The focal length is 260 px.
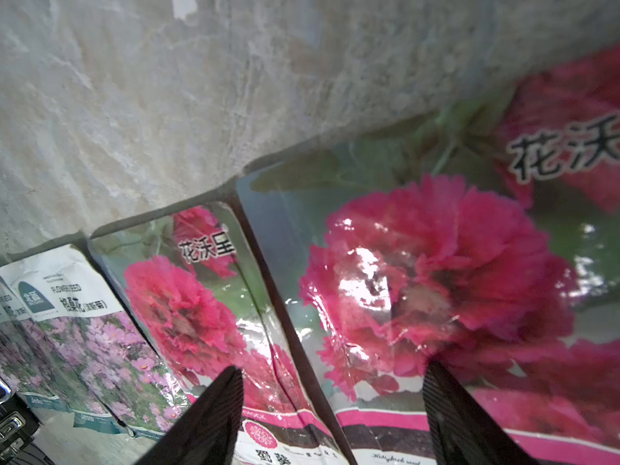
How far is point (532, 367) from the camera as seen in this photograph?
0.074 m

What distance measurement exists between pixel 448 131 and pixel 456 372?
7.3 cm

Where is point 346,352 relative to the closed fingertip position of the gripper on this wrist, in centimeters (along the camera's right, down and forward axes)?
(0.8, -0.6, 0.7)

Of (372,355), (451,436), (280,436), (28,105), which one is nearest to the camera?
(451,436)

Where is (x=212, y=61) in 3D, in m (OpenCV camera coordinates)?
(-0.028, -0.047, 0.078)

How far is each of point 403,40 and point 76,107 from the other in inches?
4.90

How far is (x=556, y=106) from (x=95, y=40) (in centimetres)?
13.4

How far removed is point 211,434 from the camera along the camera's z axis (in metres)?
0.085

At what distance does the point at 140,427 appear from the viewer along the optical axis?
23.1 cm

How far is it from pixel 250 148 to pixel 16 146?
0.136 m

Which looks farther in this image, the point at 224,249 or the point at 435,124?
the point at 224,249

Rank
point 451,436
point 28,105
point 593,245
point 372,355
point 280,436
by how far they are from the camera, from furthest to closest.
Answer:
point 280,436, point 28,105, point 372,355, point 451,436, point 593,245

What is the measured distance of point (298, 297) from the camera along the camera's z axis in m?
0.100

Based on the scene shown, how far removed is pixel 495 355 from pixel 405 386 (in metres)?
0.034

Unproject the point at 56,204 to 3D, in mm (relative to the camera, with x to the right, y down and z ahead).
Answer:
(-131, -14, 144)

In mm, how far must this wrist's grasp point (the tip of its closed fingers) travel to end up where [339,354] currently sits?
11

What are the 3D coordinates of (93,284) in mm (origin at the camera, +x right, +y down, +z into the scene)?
(-125, 28, 160)

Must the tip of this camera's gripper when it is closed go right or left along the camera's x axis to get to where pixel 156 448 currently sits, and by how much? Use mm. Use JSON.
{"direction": "left", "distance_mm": 43}

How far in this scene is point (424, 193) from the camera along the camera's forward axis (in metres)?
0.067

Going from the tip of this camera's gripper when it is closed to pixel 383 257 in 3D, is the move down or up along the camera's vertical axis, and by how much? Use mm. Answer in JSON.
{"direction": "up", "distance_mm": 43}

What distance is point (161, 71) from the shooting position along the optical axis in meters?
0.086

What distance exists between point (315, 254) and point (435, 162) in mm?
45

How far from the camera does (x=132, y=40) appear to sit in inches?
3.38

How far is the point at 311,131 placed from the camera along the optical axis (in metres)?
0.074

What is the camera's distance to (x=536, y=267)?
6.3cm

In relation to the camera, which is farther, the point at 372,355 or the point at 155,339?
the point at 155,339

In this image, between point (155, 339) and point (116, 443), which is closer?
point (155, 339)
